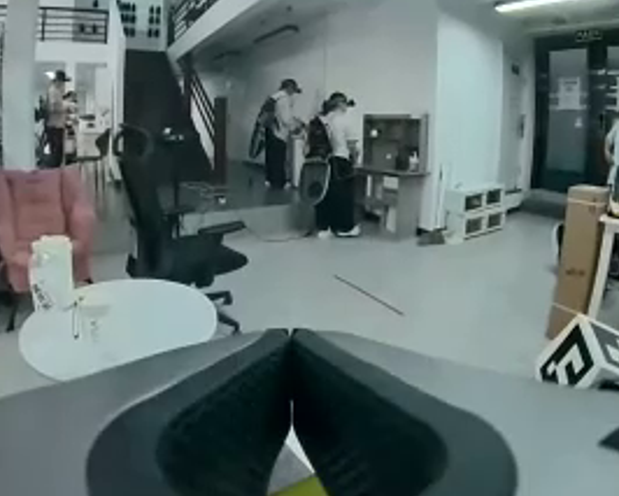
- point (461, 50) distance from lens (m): 3.26
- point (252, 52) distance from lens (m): 5.40
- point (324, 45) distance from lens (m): 4.19
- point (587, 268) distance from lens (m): 1.66
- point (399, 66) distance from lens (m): 3.46
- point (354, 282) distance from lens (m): 2.79
